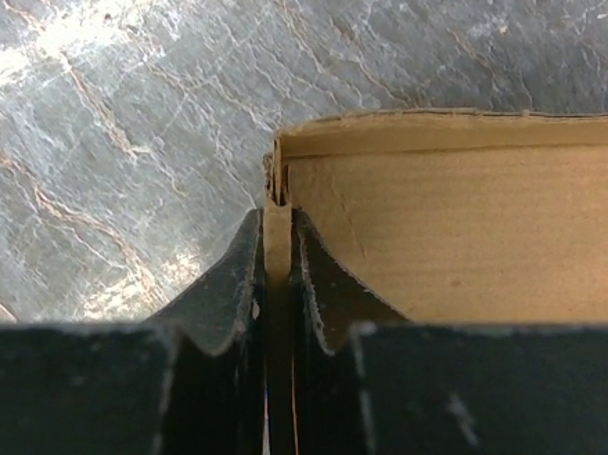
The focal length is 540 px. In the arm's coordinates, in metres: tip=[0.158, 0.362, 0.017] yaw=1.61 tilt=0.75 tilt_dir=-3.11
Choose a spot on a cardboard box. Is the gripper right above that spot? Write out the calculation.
Cardboard box: at (471, 216)
Where the gripper would land: (277, 219)
Offset right in the picture ≈ 0.066 m
Offset up in the picture ≈ -0.006 m
Picture right, in the arm's axes = (cos(yaw), sin(yaw)) = (cos(1.61), sin(1.61)) = (-0.039, 0.999)
Picture up, in the arm's axes = (-sin(yaw), cos(yaw)) = (-0.999, -0.039)
Move = offset right · picture right + offset up · picture up = 0.066 · (-0.039, 0.999) + (-0.006) · (-0.999, -0.039) = (0.003, 0.066) m
New position = tip + move = (0.158, 0.362) + (0.003, 0.066) = (0.161, 0.428) m
Distance to move = √(0.003² + 0.066²) = 0.066 m
Lined up (within 0.02 m)? 0.066 ≥ 0.02, so no
